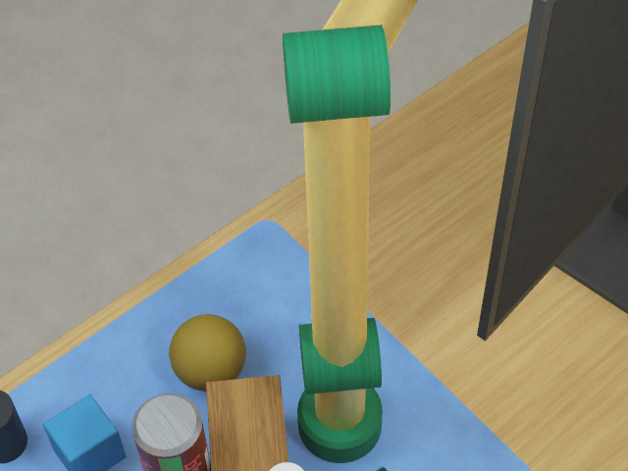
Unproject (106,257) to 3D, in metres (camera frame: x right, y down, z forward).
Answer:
(-0.332, 0.035, 2.094)

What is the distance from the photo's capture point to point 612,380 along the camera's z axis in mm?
1148

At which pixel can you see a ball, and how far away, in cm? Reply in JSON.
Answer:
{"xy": [207, 350], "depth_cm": 109.9}

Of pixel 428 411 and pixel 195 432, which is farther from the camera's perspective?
pixel 428 411

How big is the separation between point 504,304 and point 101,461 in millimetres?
363

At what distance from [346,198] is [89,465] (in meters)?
0.380

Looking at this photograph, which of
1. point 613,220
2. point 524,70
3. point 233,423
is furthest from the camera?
point 613,220

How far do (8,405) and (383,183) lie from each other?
1.385ft

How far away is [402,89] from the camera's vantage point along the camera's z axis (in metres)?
2.285

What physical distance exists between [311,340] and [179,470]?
14.1 cm

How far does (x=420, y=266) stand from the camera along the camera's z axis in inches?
48.01

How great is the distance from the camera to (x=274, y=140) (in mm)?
2224

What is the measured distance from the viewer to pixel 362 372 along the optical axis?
1.001 metres

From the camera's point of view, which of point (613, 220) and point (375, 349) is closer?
point (375, 349)

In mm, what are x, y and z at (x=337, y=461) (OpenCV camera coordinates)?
(19, 190, 1100)

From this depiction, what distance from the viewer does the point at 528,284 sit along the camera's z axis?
3.298ft

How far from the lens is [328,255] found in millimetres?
891

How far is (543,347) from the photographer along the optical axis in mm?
1168
